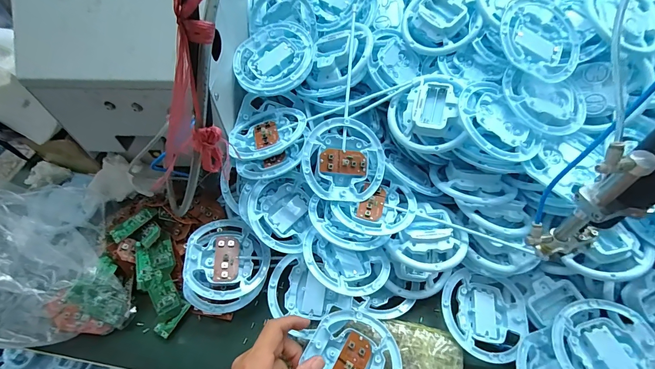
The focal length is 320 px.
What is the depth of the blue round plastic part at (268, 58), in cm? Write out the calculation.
Edges: (233, 58), (313, 58)
Actual size ≈ 10.8 cm
Apparent size = 313 − 233 = 80 px
Distance = focal length × actual size ÷ apparent size = 320 × 10.8 ÷ 80 = 43.2 cm
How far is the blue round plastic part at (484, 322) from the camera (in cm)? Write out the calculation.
Edges: (484, 276), (484, 361)
Actual size ≈ 10.3 cm
Apparent size = 361 − 276 = 85 px
Distance = focal length × actual size ÷ apparent size = 320 × 10.3 ÷ 85 = 38.8 cm
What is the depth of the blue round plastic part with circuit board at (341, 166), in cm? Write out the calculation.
Edges: (343, 117), (343, 201)
Actual size ≈ 10.4 cm
Apparent size = 201 − 117 = 84 px
Distance = focal length × actual size ÷ apparent size = 320 × 10.4 ÷ 84 = 39.6 cm
